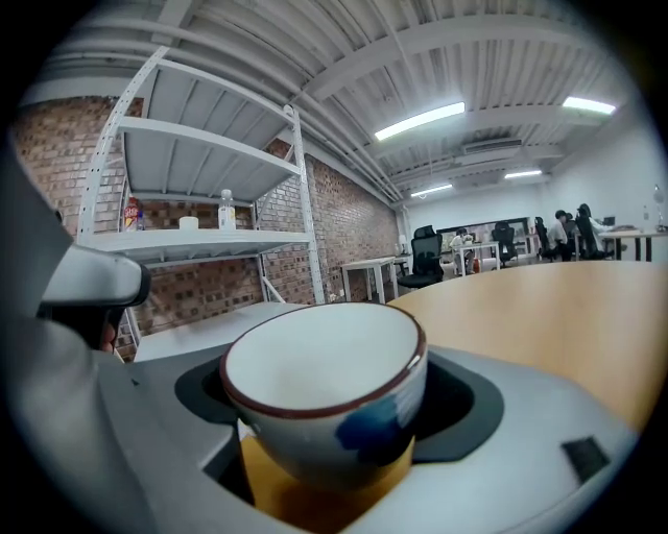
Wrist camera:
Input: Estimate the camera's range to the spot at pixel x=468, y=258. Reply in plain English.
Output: 2.82 meters from the camera.
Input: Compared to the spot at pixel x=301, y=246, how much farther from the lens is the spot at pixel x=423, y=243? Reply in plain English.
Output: Roughly 0.38 meters.
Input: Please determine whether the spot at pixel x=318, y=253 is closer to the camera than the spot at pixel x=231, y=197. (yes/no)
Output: No.
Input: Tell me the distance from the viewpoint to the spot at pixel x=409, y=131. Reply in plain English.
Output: Maybe 1.91 meters.
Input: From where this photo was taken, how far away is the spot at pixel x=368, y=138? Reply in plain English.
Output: About 2.15 meters from the camera.
